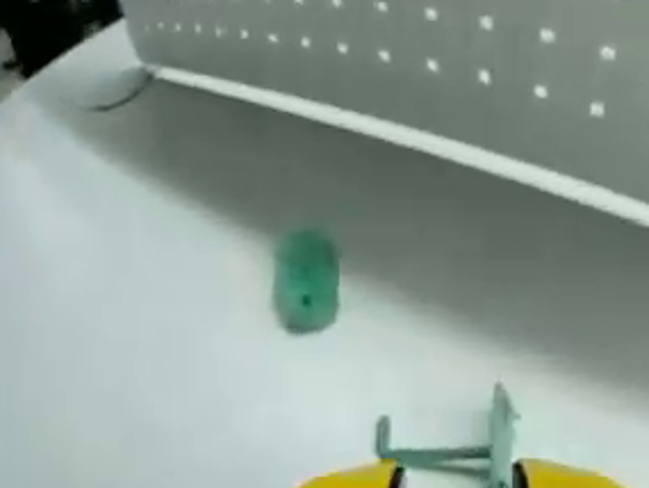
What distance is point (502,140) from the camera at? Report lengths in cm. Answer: Its depth is about 20.4 cm.
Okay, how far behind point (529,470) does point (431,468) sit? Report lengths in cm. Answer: Around 4.3 cm deeper.
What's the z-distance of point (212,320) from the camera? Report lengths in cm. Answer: Approximately 19.2 cm.
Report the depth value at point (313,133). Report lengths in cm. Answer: It's about 26.6 cm away.
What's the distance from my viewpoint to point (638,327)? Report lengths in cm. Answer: Its depth is about 14.7 cm.
